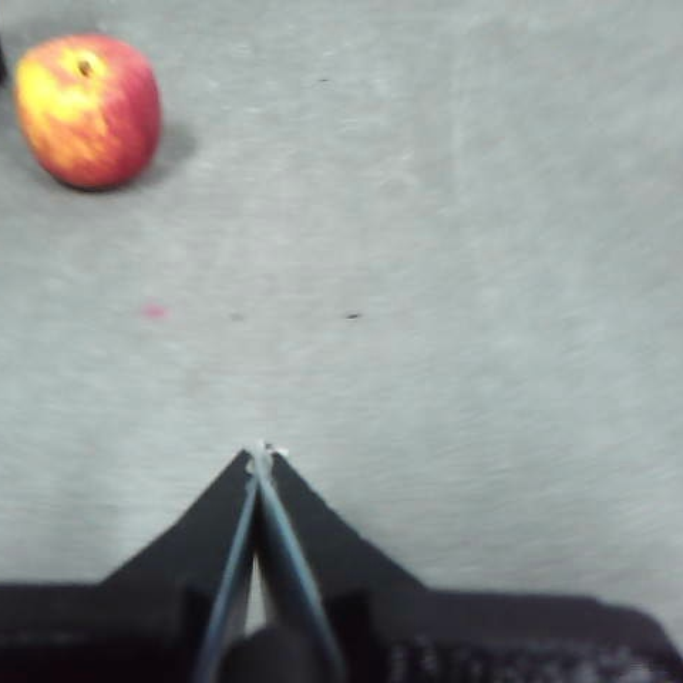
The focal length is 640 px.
### What depth would a depth sensor at the camera report for the apple?
12.1 inches.

### Tell me whether the apple is left or right of the end effector.
Left.

### Which way, up or down in the wrist camera picture, should the jaws move so they point straight at the apple?
Up.

